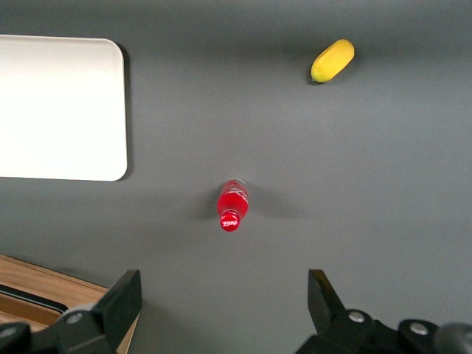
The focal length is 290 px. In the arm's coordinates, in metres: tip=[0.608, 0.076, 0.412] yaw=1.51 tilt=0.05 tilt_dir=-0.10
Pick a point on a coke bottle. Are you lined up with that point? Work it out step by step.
Coke bottle: at (231, 206)
Spot straight below the gripper: (235, 167)
Gap right in the picture ~ -0.004 m
Gap up in the picture ~ -0.038 m
Picture right, in the arm's axes = (cos(yaw), sin(yaw)) = (cos(1.51), sin(1.51)) = (0.061, 0.998)
Picture up, in the arm's axes = (-sin(yaw), cos(yaw)) = (-0.998, 0.061)
Move = gap right * picture right + gap up * picture up = -0.004 * (0.061, 0.998) + (-0.038) * (-0.998, 0.061) = (0.038, -0.006) m
Target = tip + move = (0.608, 0.076) + (0.038, -0.006) = (0.646, 0.070) m
Length of the move = sqrt(0.038**2 + (-0.006)**2) = 0.038 m
Lined up (within 0.02 m)? 0.038 >= 0.02, so no
